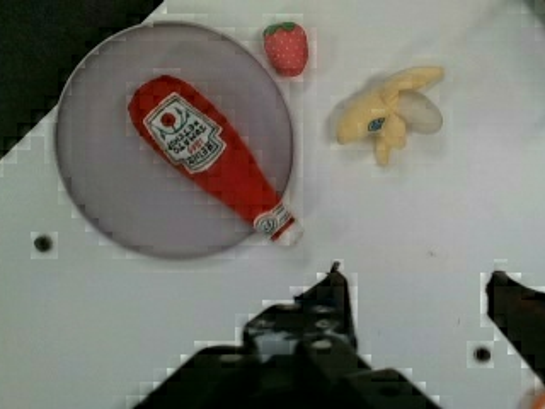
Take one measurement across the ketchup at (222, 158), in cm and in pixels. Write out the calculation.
True span ≈ 5.9 cm
Edge pixels: (198, 185), (241, 138)
Apparent span = sqrt((241 - 198)^2 + (185 - 138)^2) = 64 px
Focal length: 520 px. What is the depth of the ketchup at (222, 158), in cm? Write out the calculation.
Distance from the camera = focal length * true span / apparent span = 520 * 5.9 / 64 = 47.9 cm
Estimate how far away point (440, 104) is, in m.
0.564
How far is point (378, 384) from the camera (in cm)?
8.7
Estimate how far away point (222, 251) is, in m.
0.549
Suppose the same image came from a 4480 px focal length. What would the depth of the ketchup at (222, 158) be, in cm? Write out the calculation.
Distance from the camera = focal length * true span / apparent span = 4480 * 5.9 / 64 = 413.0 cm
